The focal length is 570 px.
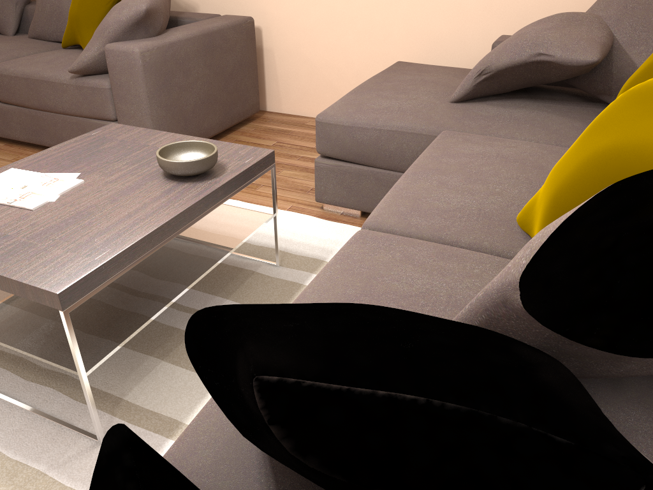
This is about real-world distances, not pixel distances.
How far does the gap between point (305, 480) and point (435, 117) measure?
2.04 m

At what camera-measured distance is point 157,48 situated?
3.24 meters

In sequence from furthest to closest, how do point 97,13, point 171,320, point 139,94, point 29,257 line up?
point 97,13
point 139,94
point 171,320
point 29,257

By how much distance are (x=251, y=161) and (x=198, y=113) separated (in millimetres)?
1695

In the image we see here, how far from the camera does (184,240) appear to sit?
224cm

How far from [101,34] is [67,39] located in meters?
0.95

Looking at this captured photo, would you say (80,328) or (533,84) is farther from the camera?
(533,84)

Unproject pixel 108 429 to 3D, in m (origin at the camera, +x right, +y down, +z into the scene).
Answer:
(-0.68, 0.57, 1.75)

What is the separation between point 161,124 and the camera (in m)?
3.39

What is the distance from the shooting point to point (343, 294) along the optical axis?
141 centimetres

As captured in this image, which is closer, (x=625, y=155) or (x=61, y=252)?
(x=625, y=155)

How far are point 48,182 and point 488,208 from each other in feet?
4.98

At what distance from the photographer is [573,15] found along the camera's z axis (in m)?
2.69

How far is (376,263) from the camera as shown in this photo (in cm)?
154

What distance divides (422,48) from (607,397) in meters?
3.23

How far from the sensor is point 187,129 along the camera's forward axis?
11.9 feet

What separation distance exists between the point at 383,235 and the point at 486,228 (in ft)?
1.03

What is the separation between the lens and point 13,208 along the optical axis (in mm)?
1839

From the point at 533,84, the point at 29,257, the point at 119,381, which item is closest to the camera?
the point at 29,257

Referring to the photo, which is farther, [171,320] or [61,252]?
[171,320]

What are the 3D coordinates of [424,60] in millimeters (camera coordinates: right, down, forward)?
(675, -1274, 3902)

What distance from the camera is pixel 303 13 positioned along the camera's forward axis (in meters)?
4.12

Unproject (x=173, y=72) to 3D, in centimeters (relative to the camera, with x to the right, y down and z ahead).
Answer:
(-92, -104, 340)
